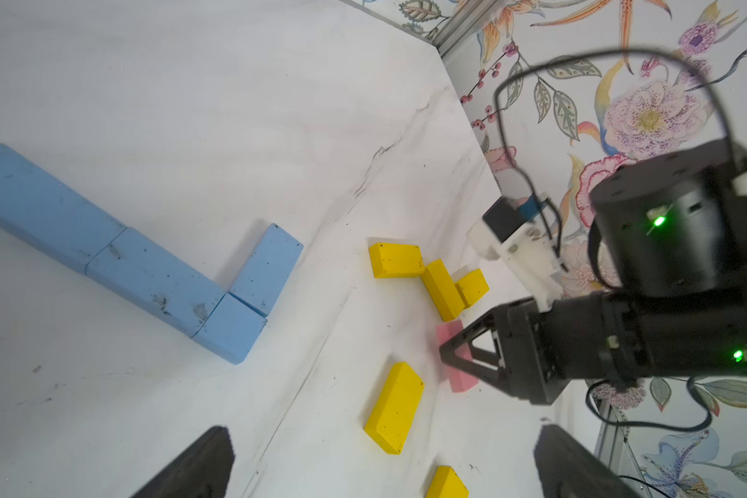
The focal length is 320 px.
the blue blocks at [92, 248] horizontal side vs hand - Left
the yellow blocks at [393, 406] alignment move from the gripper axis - 0.6 cm right / 11.9 cm down
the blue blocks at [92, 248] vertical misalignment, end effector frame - 2.2 cm up
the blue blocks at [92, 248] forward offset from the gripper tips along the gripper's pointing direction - 8.5 cm
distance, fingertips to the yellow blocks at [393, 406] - 16.6 cm
